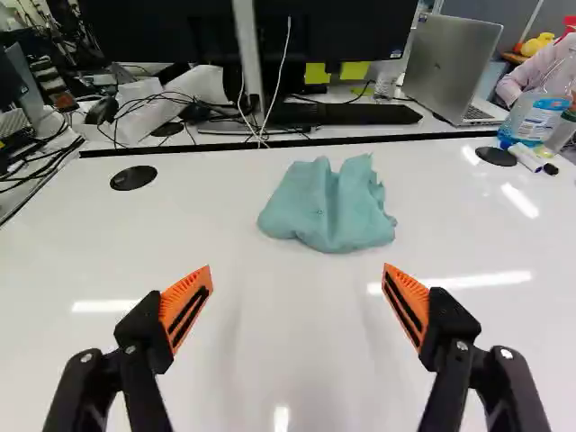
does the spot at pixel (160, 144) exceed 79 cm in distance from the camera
No
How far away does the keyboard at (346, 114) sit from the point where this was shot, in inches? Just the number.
23.9
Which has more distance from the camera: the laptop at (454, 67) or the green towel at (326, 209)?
laptop
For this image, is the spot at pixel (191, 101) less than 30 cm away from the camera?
No
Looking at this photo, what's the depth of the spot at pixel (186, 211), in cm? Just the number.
36.6
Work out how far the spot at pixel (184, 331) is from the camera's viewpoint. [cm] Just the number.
13.9
